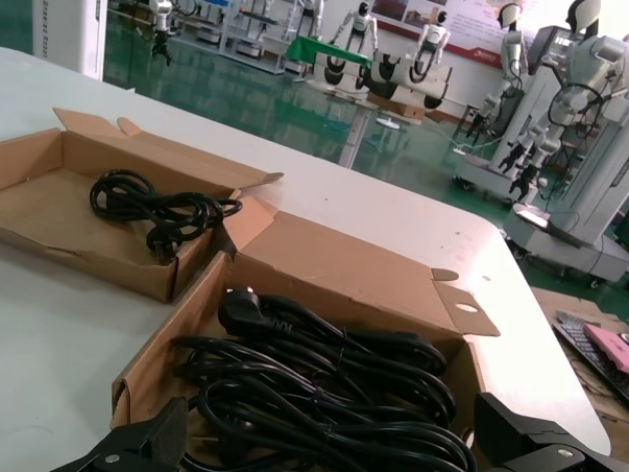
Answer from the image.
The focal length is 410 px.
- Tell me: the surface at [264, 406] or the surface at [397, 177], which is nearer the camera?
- The surface at [264, 406]
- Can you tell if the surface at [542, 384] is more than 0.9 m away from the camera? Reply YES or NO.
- NO
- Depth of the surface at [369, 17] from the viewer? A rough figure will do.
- ~4.0 m
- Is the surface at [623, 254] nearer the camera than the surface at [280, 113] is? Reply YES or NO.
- YES
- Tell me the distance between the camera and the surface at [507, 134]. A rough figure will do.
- ~2.6 m
